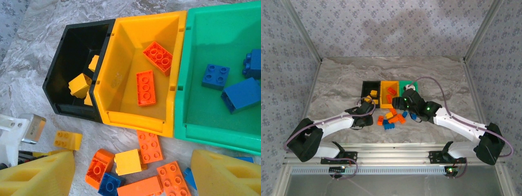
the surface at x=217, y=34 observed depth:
247 mm.
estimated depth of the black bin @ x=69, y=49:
332 mm.
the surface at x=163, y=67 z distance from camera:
284 mm.
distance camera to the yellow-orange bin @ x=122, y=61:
294 mm.
